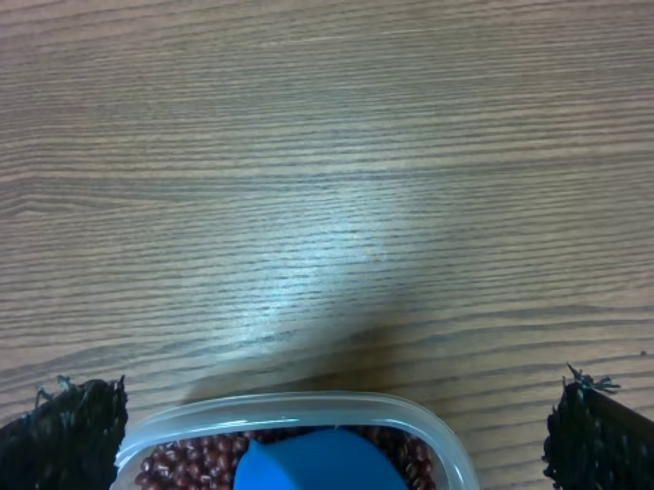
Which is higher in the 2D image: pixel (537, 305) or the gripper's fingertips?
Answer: pixel (537, 305)
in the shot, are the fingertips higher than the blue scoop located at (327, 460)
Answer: yes
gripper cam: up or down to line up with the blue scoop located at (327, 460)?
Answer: down
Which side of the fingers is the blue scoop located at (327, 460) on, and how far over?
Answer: left: 0.006 meters
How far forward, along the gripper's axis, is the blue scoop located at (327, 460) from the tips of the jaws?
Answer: 0.046 meters
